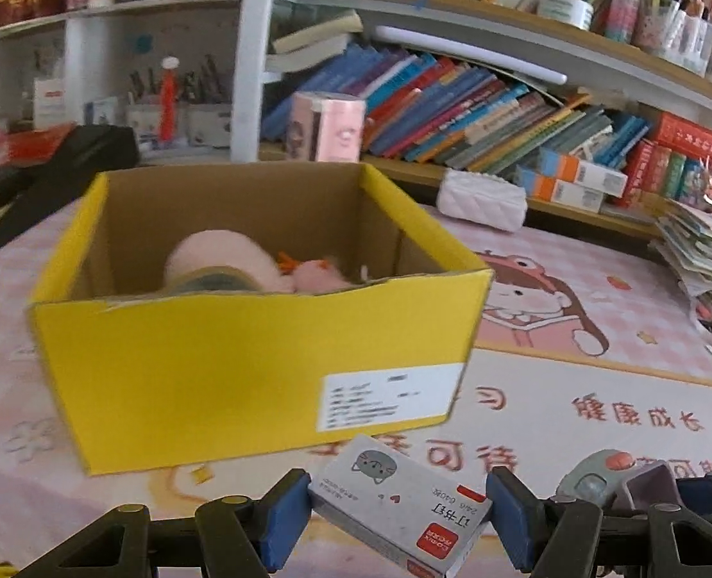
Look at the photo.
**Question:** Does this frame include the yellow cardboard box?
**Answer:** yes

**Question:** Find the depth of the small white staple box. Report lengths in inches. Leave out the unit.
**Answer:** 5.0

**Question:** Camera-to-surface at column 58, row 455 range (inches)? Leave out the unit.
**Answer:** 9.6

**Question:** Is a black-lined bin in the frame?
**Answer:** no

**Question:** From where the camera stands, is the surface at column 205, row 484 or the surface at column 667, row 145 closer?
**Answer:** surface at column 205, row 484

